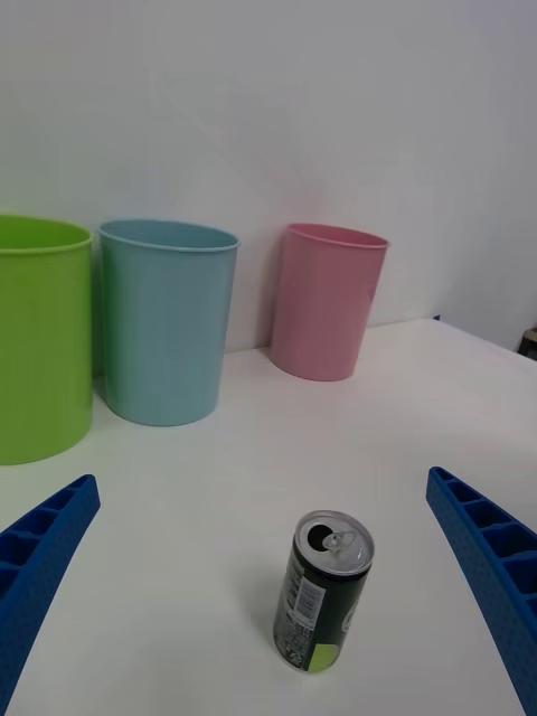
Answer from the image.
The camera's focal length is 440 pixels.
depth check: the can at pixel x=322, y=589 beyond the green bin at pixel x=39, y=335? Yes or no?
Answer:
No
Estimate the extra distance from the camera to the point at x=204, y=188 compared with the point at x=191, y=305. Answer in meters.
Answer:
0.123 metres
Please tell me the depth of the point at x=253, y=691 as seen from the camera. Answer in meters.
Answer:
0.289 metres
Of the point at x=304, y=303 and the point at x=25, y=474, which is a longer way from the camera?
Answer:
The point at x=304, y=303
What's the distance from my viewpoint to the point at x=145, y=539? Answer in meters.
Answer:
0.391 metres
